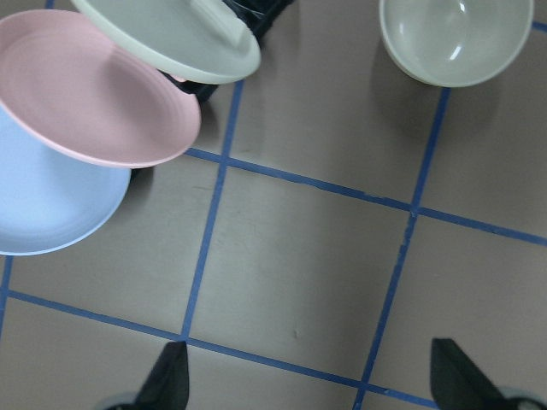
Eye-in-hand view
From the camera, how far is point [207, 54]? No need to be exact. Don't use digits.
Answer: thirty-nine centimetres
From the camera, how far is point [491, 51]? No need to be exact. Don't use digits.
Answer: forty-two centimetres
From the camera, how far is point [250, 212]? No need to be exact. Don't use digits.
Answer: forty-nine centimetres
From the camera, how far is point [209, 88]? No need to be exact. Don't use digits.
Answer: forty-seven centimetres
From the camera, how far is point [425, 166]? No need to be exact. Don't use digits.
Answer: forty-eight centimetres
From the camera, how far is point [159, 326]? No need to be exact. Don't use digits.
Answer: fifty-two centimetres
I'd like the distance from the camera to point [114, 182]. No need to be exact. Don't use digits.
Answer: forty-five centimetres
Distance between point [114, 182] and point [491, 51] please
No need to be exact. Don't use digits.
Answer: forty-four centimetres
